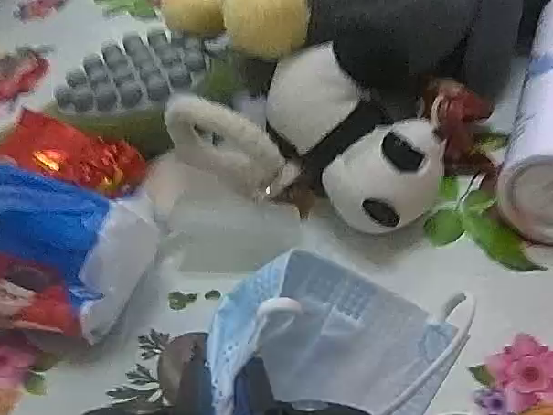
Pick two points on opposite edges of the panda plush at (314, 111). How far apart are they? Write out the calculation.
True span ≈ 7.5 cm
Opposite edges: (289, 189), (334, 53)
Span in pixels = √((334 − 289)² + (189 − 53)²) = 143 px
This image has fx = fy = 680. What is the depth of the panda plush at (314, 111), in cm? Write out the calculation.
Distance = focal length × true span / span in pixels = 680 × 7.5 / 143 = 35.7 cm
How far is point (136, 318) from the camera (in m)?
0.333
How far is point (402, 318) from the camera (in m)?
0.159
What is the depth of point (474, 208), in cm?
35.1
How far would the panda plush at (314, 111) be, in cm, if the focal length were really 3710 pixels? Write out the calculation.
Distance = focal length × true span / span in pixels = 3710 × 7.5 / 143 = 194.6 cm
